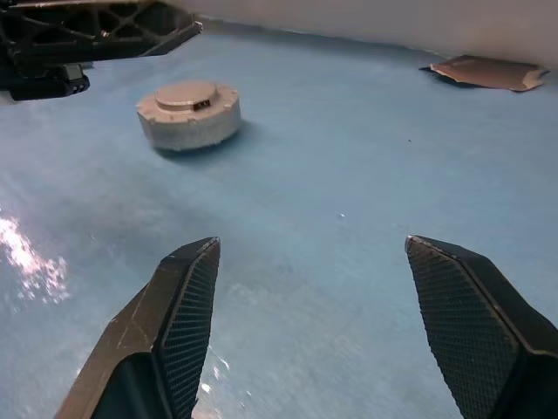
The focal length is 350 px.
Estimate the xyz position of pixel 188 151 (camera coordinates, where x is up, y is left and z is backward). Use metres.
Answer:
(0.053, 0.077, -0.313)

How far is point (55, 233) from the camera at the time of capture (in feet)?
0.790

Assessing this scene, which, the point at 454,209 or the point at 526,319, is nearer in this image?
the point at 526,319

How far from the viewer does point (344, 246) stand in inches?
8.33

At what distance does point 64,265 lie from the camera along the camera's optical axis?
0.216m

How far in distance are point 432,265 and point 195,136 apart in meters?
0.250

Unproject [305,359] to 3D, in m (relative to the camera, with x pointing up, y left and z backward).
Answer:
(-0.070, -0.015, -0.161)

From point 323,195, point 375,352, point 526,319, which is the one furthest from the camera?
point 323,195

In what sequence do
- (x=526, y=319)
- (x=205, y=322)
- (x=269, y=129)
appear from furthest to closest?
(x=269, y=129) > (x=205, y=322) > (x=526, y=319)

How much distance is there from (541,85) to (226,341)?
424mm

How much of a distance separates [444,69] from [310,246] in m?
0.338

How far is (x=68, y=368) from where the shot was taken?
164mm

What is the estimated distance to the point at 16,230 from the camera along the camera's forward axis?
24.7 centimetres

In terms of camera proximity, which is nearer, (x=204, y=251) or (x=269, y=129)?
(x=204, y=251)

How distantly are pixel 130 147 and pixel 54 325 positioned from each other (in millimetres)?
188

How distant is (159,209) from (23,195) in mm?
128

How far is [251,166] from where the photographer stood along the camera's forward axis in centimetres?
28.8

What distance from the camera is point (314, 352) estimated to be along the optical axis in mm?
163

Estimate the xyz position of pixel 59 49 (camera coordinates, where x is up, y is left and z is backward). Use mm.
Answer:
(62, 83, -132)

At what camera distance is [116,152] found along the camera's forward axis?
0.323 metres

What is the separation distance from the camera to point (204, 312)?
0.085 m

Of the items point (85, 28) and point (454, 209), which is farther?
point (454, 209)

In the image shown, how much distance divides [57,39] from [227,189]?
0.497 feet
